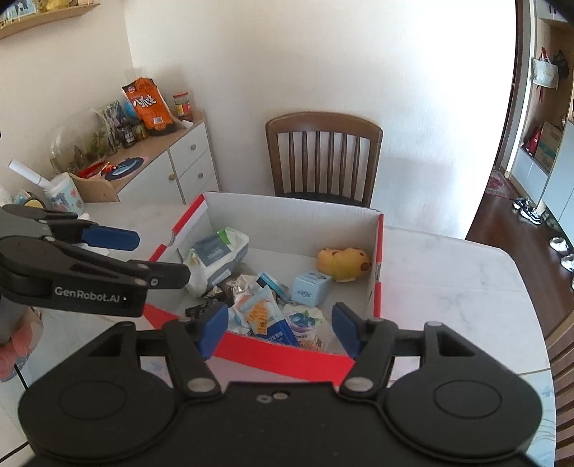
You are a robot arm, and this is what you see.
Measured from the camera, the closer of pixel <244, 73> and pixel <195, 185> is pixel <244, 73>.
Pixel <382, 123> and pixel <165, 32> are 0.98 m apart.
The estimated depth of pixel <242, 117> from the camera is 1.01 m.
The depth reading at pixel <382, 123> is 0.90 m.
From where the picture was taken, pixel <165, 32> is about 0.76 m away.
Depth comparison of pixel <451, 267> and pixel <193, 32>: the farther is pixel <193, 32>.
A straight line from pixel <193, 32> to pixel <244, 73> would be 0.29 m long.
